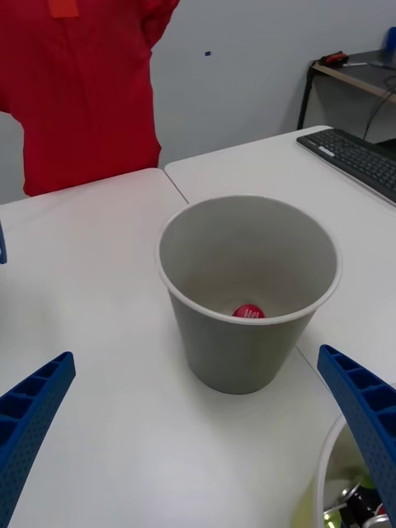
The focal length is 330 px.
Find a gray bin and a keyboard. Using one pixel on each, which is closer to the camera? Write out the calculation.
Gray bin: at (247, 355), depth ≈ 36.0 cm
Keyboard: at (355, 161), depth ≈ 89.5 cm
Comparison: 36.0 < 89.5
Answer: gray bin
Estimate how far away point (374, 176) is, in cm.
83.4
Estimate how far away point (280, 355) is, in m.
0.387
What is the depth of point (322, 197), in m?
0.807
